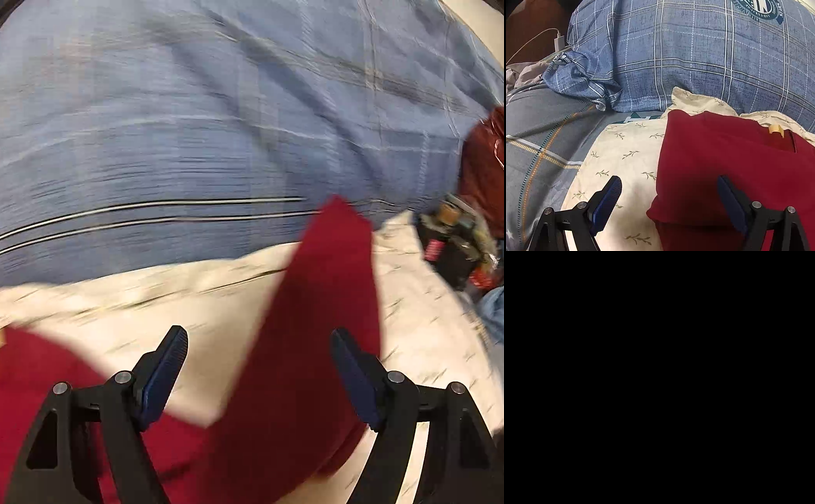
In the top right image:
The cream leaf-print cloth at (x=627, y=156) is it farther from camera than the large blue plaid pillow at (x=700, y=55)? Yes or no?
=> No
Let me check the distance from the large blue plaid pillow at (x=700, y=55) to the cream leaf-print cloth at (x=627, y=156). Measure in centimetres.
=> Approx. 24.1 cm
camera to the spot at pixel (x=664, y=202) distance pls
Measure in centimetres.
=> Approx. 12.1 cm
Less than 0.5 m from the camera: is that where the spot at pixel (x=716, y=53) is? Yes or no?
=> Yes
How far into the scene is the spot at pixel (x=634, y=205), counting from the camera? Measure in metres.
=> Approx. 0.134 m
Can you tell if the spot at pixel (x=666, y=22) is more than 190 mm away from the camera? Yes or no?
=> Yes
